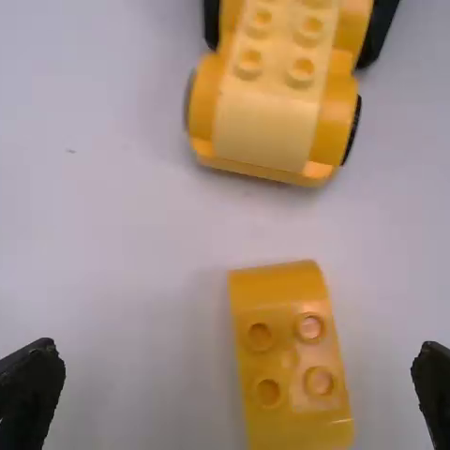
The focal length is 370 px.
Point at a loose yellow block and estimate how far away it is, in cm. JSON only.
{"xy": [290, 355], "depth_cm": 10.9}
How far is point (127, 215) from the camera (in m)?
0.144
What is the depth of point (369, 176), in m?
0.147
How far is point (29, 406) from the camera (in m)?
0.082
